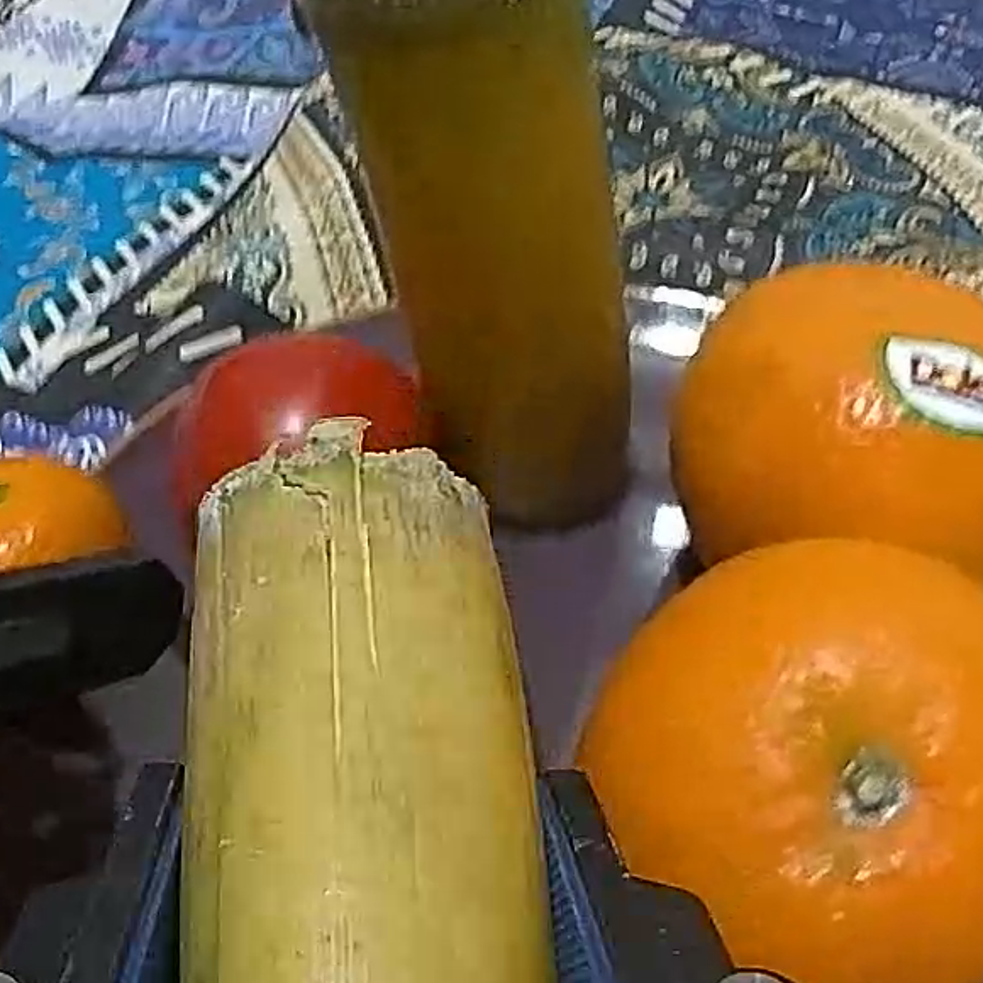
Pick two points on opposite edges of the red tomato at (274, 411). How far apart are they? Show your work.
Real span ≈ 4.0 cm
Opposite edges: (175, 442), (403, 371)
Span in pixels = √((403 - 175)² + (442 - 371)²) = 239 px
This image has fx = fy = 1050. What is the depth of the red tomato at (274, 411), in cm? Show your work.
Depth = focal length · real span / span in pixels = 1050 · 4.0 / 239 = 17.6 cm
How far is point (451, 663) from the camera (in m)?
0.103
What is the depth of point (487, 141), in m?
0.126
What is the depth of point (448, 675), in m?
0.102
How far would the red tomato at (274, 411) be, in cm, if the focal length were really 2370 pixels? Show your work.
Depth = focal length · real span / span in pixels = 2370 · 4.0 / 239 = 39.7 cm
